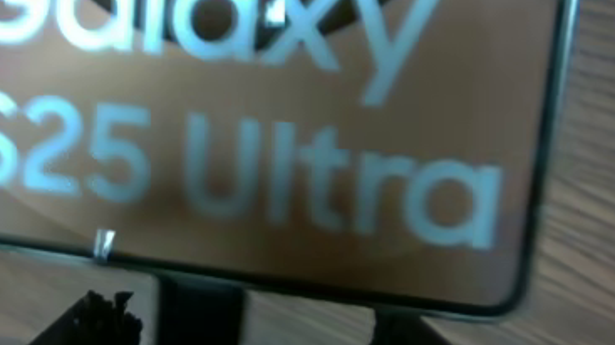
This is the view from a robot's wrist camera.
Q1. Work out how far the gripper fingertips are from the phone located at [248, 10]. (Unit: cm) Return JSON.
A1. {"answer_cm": 5.8}

